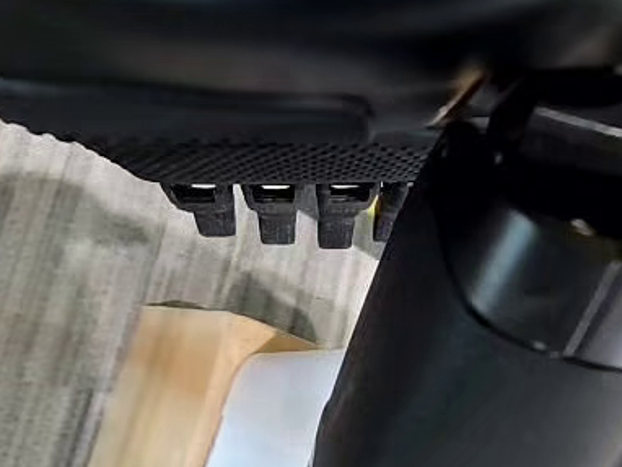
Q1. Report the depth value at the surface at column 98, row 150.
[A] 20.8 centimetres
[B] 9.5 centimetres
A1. B

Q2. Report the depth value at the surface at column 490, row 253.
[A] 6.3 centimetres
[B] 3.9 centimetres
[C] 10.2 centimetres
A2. A

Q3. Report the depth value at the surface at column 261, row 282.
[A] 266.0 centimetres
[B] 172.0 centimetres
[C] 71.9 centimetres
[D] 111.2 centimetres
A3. C

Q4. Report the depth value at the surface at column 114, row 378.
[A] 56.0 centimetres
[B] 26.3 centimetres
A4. A

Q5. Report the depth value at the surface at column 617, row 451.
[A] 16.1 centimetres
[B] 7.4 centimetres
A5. B

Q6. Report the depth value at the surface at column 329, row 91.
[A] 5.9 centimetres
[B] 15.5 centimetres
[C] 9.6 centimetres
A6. A

